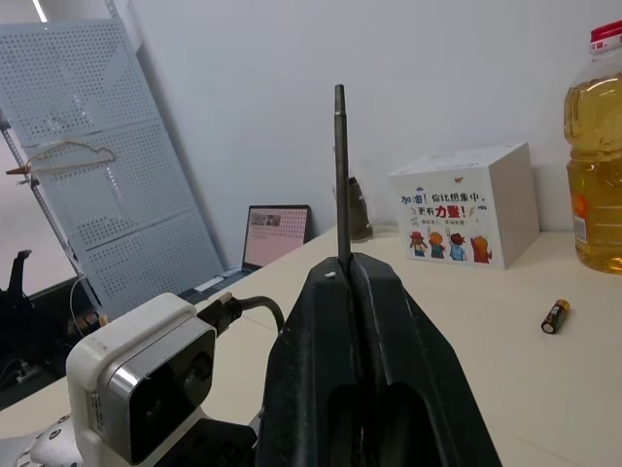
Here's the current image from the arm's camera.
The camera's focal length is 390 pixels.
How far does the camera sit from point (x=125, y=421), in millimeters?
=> 135mm
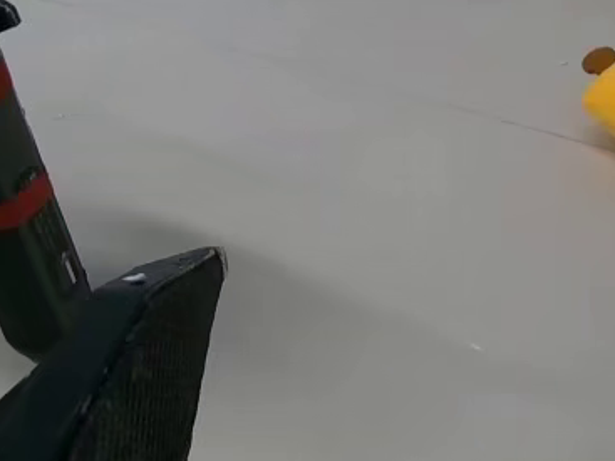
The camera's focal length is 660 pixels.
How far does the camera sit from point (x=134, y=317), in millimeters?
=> 75mm
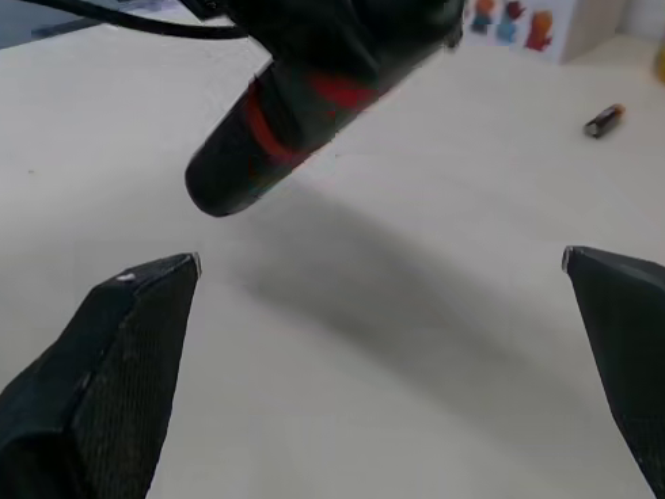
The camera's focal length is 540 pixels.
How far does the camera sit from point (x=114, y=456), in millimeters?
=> 66mm
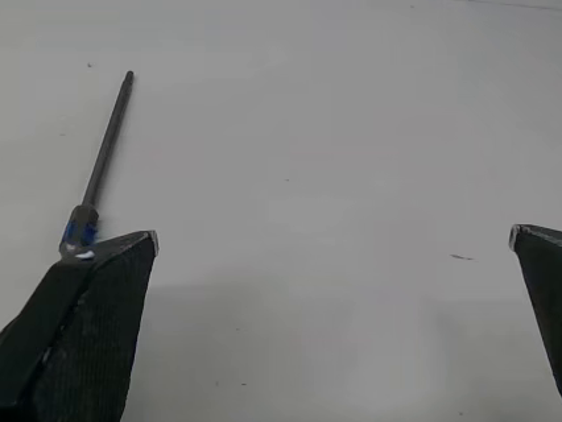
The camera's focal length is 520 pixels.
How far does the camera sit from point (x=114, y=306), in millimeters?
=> 80mm
